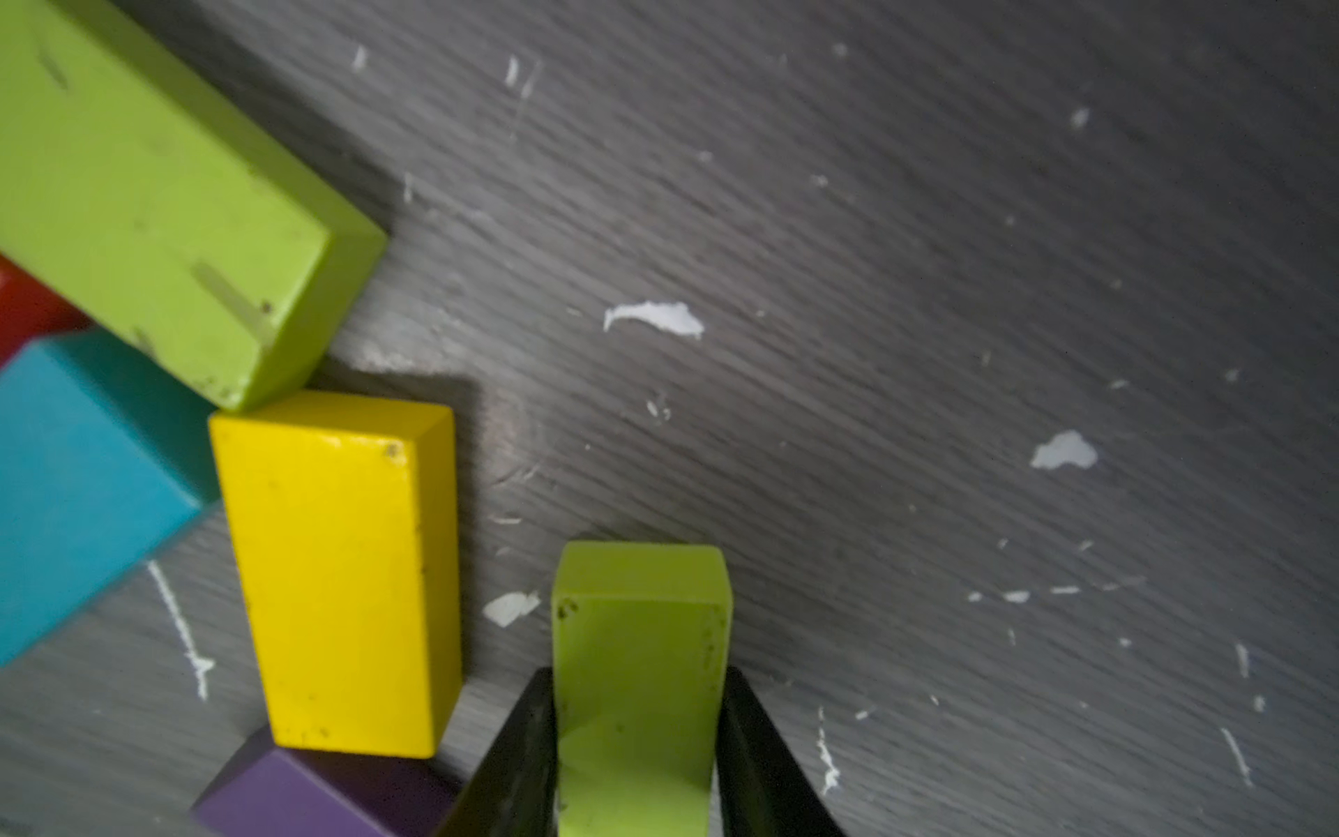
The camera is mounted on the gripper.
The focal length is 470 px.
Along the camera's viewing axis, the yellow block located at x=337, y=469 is 6.8cm out.
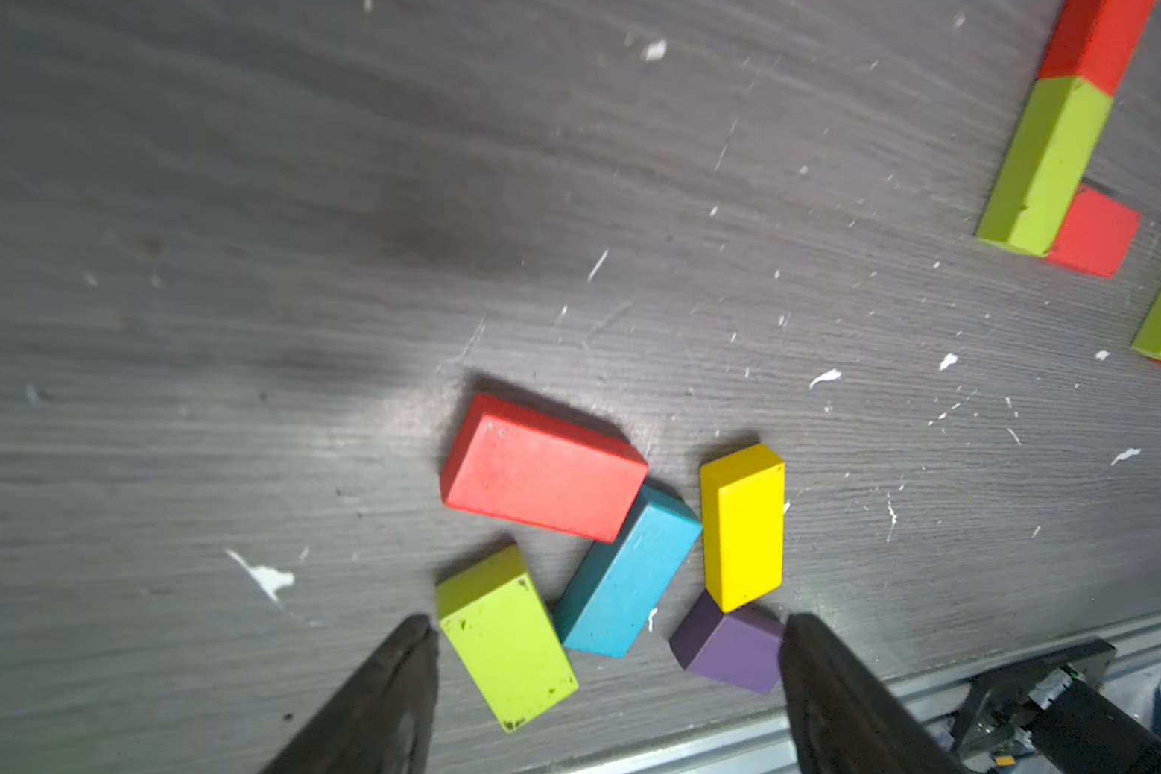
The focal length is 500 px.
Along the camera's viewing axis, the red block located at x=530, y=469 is 14.9cm out.
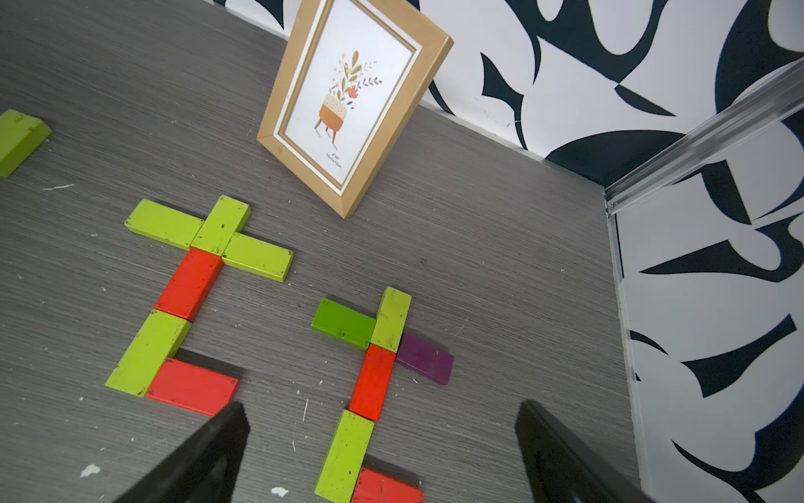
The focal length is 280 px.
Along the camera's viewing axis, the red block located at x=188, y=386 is 22.8cm out.
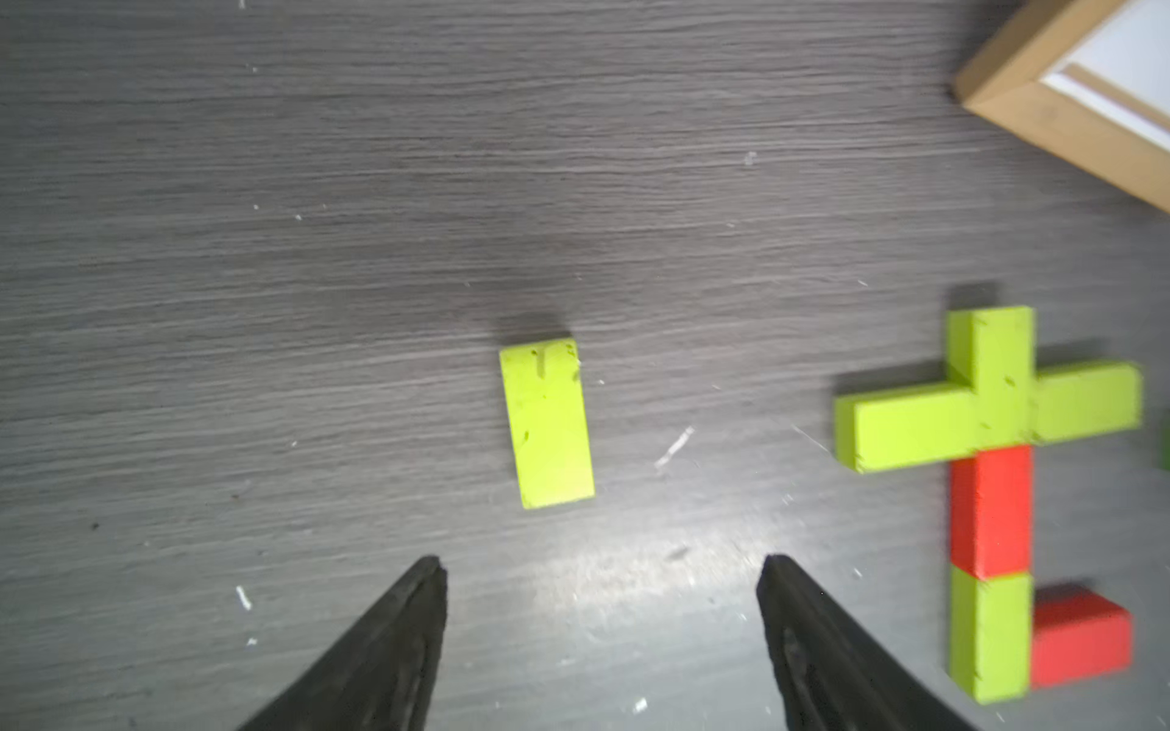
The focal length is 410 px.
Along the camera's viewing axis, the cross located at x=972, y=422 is 18.3cm out.
